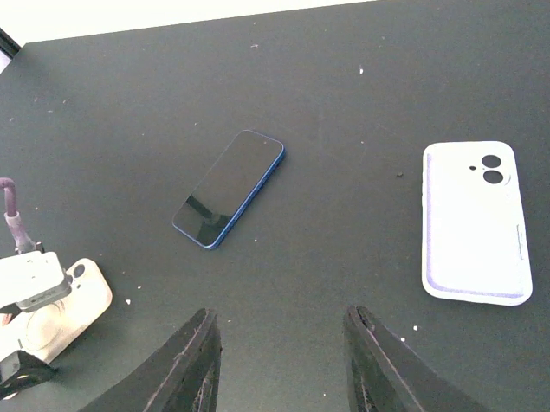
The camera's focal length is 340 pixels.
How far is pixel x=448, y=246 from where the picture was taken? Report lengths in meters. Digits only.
0.289
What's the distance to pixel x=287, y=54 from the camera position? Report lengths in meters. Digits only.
0.478
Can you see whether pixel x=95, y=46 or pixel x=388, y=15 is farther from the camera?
pixel x=95, y=46
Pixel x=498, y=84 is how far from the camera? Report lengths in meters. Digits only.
0.355
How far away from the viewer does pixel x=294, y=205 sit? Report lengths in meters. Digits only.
0.358
